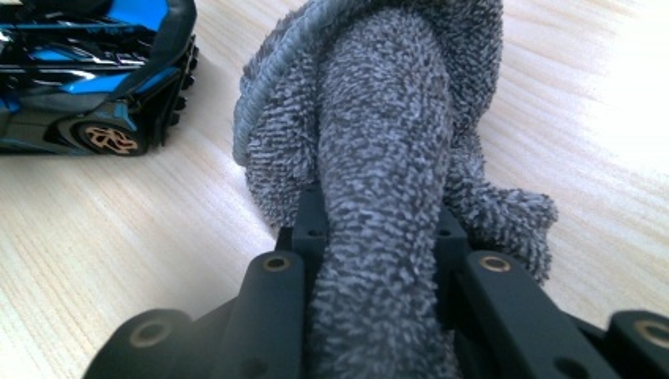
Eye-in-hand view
Question: Given the surface at (396,195) and the surface at (630,150), return the one farther from the camera.
(a) the surface at (396,195)
(b) the surface at (630,150)
Answer: b

Question: The grey terry cloth at pixel (385,142) is less than 2in from camera, true?
(a) No
(b) Yes
Answer: a

Question: Is the surface at (131,171) more than 2in from where the picture was taken?
(a) Yes
(b) No
Answer: a

Question: The surface at (377,68) or the surface at (33,45): which one is farther away from the camera?
(a) the surface at (33,45)
(b) the surface at (377,68)
Answer: a

Question: From the camera, how far is the surface at (324,340)?
(a) 8.1in
(b) 2.4in
(c) 15.0in
(d) 4.4in
Answer: b

Question: What's the 3D distance the surface at (32,105) to the grey terry cloth at pixel (385,142)?
(a) 3.0in
(b) 1.8in
(c) 4.8in
Answer: c

Question: Let me know the depth of the surface at (32,105).
(a) 4.6in
(b) 2.1in
(c) 0.5in
(d) 1.0in
Answer: a

Question: What's the length of the vector from the surface at (377,68) to the surface at (396,195)?
(a) 1.9in
(b) 4.5in
(c) 1.3in
(d) 2.9in
Answer: c

